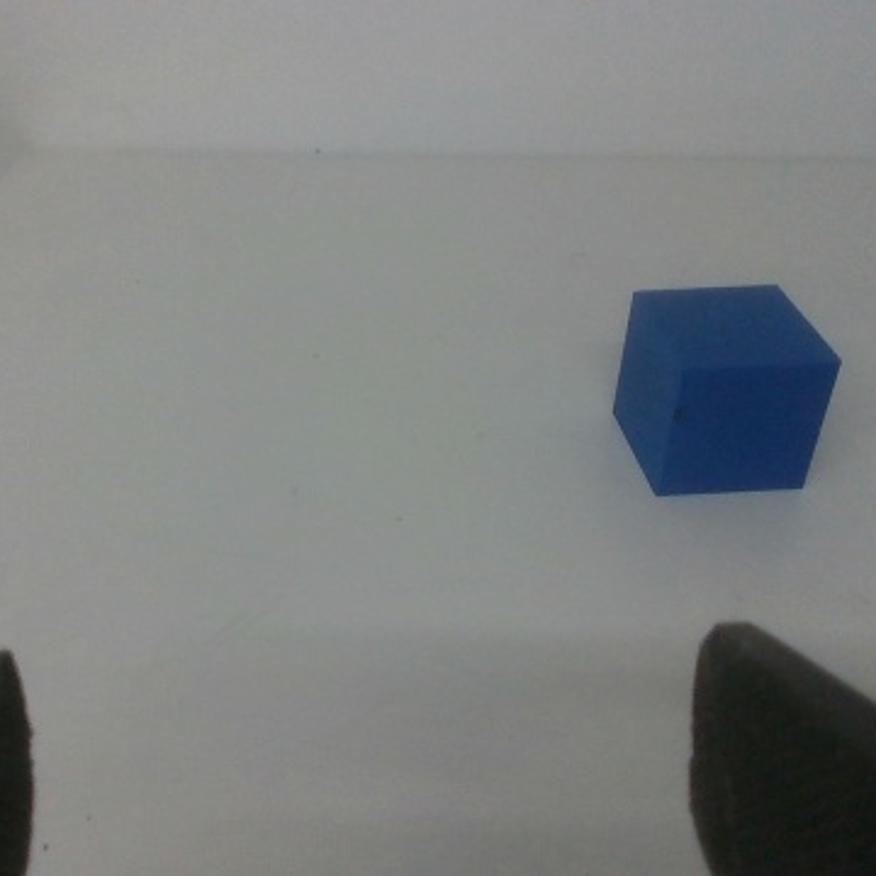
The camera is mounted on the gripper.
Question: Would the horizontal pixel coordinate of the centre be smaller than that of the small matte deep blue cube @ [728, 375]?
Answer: yes

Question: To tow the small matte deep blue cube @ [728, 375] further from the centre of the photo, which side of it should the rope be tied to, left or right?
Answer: right

